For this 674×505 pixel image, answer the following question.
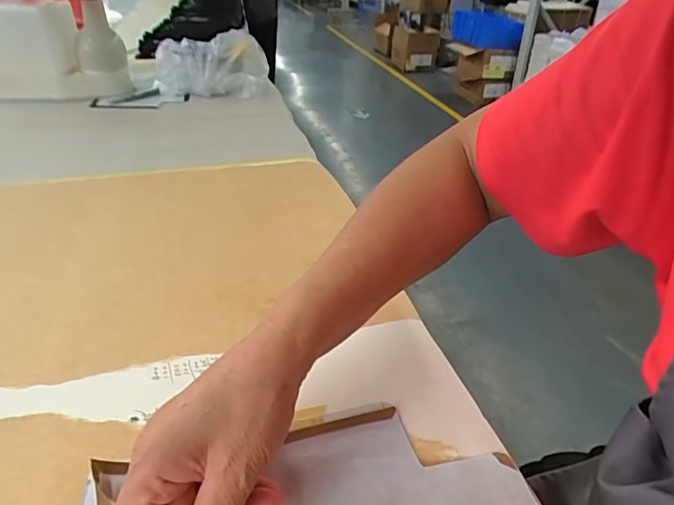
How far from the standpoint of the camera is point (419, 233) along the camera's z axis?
33.2 centimetres

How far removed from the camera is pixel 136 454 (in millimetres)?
233

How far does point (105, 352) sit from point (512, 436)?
44.02 inches

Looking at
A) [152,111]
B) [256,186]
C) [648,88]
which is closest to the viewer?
[648,88]

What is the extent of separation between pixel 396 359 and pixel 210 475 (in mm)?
174

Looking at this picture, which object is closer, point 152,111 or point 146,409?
point 146,409

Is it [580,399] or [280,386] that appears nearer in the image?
[280,386]

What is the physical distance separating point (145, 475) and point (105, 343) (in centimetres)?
18.0

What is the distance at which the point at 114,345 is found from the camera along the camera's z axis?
0.380 m

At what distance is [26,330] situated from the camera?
0.390m

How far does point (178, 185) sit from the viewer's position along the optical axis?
607 mm

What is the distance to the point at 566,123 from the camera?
285 mm

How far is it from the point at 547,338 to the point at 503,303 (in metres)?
0.159

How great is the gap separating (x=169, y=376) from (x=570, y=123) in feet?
1.027

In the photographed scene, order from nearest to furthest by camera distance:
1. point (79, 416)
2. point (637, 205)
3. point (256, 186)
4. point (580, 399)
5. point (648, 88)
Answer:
point (648, 88) → point (637, 205) → point (79, 416) → point (256, 186) → point (580, 399)

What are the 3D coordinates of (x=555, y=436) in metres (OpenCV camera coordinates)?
(0.541, 0.458, 1.209)

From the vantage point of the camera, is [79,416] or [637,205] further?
[79,416]

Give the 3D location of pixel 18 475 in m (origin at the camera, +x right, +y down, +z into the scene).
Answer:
(-0.188, 0.131, 0.287)

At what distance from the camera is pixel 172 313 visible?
408 millimetres

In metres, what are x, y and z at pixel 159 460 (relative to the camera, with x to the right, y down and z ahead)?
(-0.084, 0.098, 0.230)

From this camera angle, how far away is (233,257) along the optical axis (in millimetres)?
484

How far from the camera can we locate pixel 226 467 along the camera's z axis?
0.768ft

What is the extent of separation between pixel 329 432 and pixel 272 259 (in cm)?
21.2
